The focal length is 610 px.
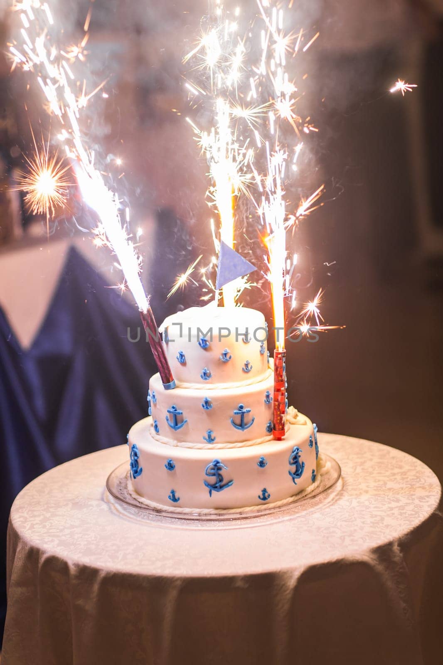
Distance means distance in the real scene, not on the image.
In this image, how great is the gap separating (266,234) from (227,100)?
2.19 ft

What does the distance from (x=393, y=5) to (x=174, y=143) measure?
118 centimetres

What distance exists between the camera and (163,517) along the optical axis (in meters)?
1.93

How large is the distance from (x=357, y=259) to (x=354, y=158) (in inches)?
18.4

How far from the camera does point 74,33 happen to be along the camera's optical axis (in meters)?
2.80

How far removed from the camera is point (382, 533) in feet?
5.62

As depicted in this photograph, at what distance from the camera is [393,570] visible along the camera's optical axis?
5.33 ft

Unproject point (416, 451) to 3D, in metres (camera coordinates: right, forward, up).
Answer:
(0.96, 3.00, -0.59)

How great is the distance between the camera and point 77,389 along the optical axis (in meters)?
2.92

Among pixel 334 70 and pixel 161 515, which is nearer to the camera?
pixel 161 515

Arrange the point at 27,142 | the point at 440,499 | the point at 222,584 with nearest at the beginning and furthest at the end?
1. the point at 222,584
2. the point at 440,499
3. the point at 27,142

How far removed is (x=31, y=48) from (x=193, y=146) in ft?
2.78

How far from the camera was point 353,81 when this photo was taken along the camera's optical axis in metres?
2.81

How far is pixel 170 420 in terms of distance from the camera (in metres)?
2.08

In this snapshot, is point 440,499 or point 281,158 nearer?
point 440,499

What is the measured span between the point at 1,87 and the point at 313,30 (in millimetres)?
1453

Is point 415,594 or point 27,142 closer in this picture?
point 415,594

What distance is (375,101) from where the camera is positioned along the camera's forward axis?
2.80 m

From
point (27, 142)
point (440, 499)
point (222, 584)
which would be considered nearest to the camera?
point (222, 584)

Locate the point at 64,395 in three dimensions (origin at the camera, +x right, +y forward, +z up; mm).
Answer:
(-754, 2912, -302)

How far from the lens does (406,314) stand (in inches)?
115

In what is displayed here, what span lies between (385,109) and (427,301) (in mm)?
917

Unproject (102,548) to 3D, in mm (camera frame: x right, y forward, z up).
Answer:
(-335, 1703, -607)
